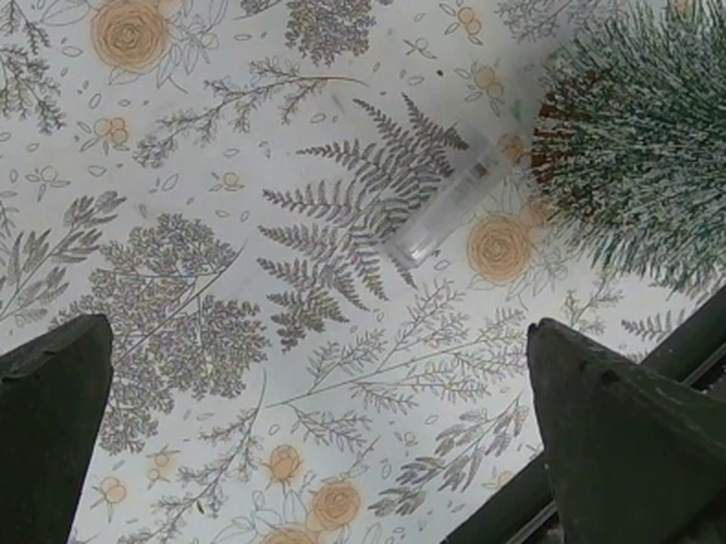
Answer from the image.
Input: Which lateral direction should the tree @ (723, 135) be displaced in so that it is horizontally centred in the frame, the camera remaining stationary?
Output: left
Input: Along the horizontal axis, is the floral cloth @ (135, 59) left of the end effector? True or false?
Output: true
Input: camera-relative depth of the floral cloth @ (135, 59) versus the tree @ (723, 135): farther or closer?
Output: farther
